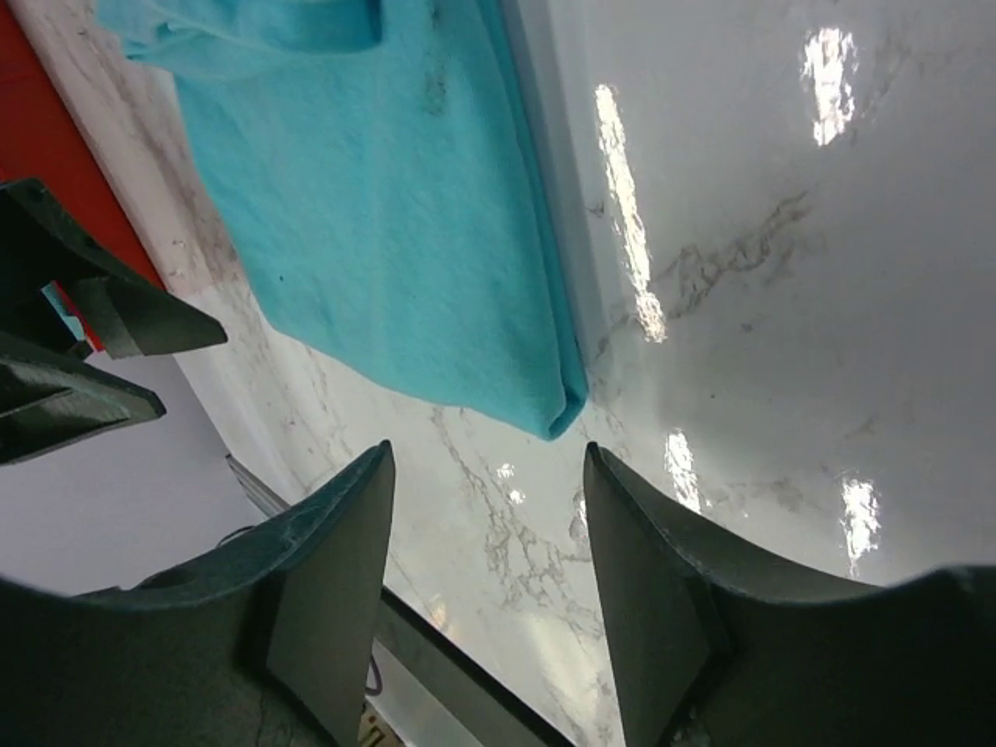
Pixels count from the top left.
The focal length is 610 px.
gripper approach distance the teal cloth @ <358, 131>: 7.5 centimeters
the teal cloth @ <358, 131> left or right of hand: Left
